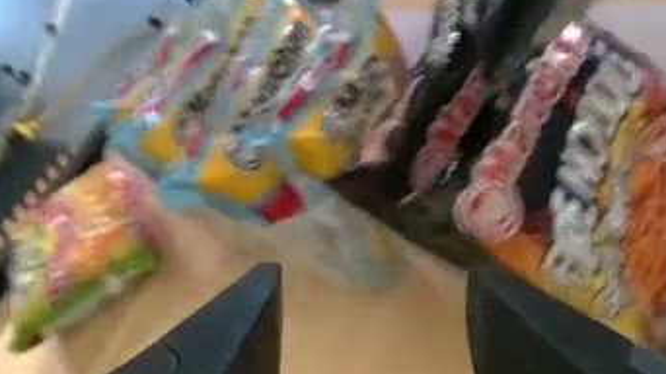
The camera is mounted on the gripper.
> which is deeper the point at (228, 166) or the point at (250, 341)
point at (228, 166)
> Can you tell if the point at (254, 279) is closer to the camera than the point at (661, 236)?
yes
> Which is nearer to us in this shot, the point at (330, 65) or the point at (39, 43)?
point at (330, 65)
